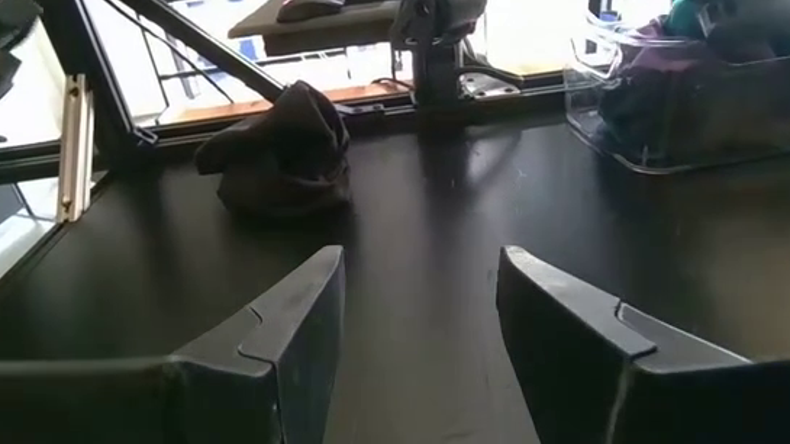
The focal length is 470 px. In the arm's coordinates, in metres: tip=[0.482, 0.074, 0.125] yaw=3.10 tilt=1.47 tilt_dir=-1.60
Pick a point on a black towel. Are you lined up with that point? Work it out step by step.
Black towel: at (276, 154)
Going straight down, the gripper lands: below the picture
Offset right in the picture ~ -0.099 m
Offset up in the picture ~ 0.244 m
Picture right, in the arm's axes = (cos(yaw), sin(yaw)) = (cos(3.10), sin(3.10)) = (-0.999, 0.042)
Picture up, in the arm's axes = (-sin(yaw), cos(yaw)) = (-0.042, -0.999)
Move = offset right * picture right + offset up * picture up = -0.099 * (-0.999, 0.042) + 0.244 * (-0.042, -0.999) = (0.089, -0.248) m
New position = tip + move = (0.482, 0.074) + (0.089, -0.248) = (0.571, -0.174) m
Length of the move = sqrt(0.089**2 + (-0.248)**2) = 0.263 m
Lined up (within 0.02 m)? 0.263 >= 0.02, so no
